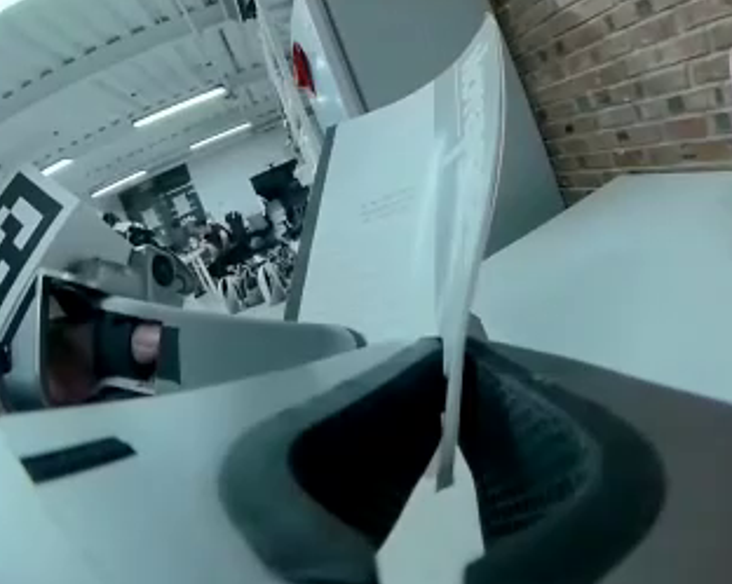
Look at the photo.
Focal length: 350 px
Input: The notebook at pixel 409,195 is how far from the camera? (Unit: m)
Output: About 0.153 metres
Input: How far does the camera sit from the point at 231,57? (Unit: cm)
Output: About 325.4 centimetres
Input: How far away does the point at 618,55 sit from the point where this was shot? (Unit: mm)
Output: About 544 millimetres
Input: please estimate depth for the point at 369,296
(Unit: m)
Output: About 0.160 metres
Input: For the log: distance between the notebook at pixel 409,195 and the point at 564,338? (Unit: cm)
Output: About 38.8 centimetres
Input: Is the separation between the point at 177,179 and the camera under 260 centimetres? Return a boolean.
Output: False
